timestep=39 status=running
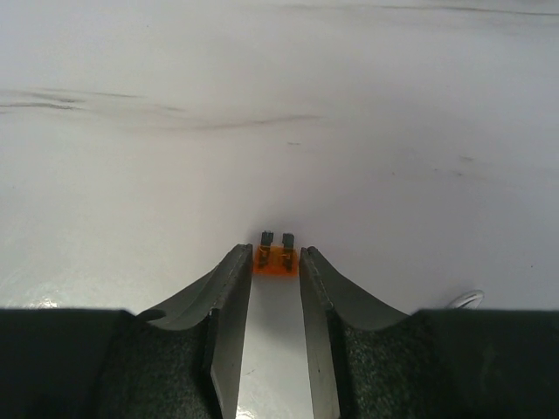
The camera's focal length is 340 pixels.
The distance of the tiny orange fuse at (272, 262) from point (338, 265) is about 3 centimetres.
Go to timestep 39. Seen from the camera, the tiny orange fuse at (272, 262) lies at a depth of 15 centimetres.
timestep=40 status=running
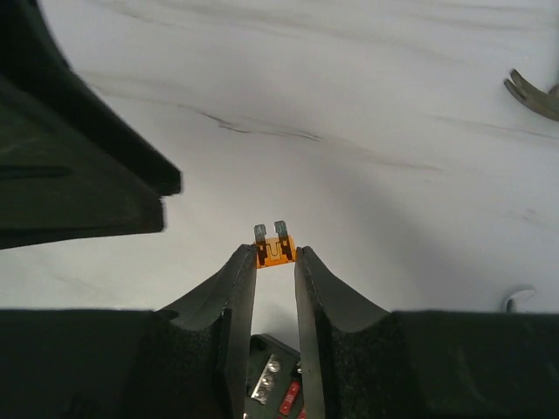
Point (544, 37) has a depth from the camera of 30 centimetres.
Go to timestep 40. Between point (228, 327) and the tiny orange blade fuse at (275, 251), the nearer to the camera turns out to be point (228, 327).
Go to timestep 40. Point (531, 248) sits 25 centimetres from the camera.
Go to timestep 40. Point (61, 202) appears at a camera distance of 11 centimetres.
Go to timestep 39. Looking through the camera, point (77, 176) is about 15 centimetres away.
